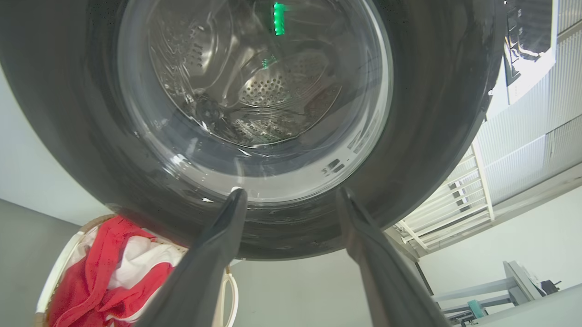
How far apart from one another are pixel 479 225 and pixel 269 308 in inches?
95.43

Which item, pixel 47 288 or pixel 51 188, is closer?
pixel 47 288

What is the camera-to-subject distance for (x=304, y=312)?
845 millimetres

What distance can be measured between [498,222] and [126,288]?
9.343 ft

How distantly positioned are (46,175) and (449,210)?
262.8cm

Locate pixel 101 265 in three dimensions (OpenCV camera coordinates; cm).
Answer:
(-31.9, 17.2, 36.1)

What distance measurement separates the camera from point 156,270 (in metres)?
0.389

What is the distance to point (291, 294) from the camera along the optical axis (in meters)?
0.856

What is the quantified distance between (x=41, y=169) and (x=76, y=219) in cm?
12.7

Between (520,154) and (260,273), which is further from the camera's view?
(520,154)

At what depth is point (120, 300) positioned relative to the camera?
333 mm

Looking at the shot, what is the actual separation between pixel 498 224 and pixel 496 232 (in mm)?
80

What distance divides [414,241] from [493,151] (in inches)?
44.83

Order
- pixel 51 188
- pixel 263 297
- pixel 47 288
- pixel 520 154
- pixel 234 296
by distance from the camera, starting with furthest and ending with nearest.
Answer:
pixel 520 154
pixel 263 297
pixel 234 296
pixel 51 188
pixel 47 288

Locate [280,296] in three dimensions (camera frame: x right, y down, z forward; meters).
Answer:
(-0.038, 0.496, 0.808)

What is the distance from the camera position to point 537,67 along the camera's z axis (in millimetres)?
334

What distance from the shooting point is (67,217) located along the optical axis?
40.5 cm

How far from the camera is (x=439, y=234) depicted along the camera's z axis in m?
2.262

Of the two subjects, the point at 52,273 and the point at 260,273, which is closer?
the point at 52,273

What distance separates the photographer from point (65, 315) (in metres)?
0.282

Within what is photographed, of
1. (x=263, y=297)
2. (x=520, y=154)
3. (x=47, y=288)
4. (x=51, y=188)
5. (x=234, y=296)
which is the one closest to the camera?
(x=47, y=288)

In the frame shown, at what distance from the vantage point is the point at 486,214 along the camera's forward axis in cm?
209.4

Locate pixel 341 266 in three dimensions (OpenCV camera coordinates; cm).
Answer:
(29.2, 59.7, 126.4)
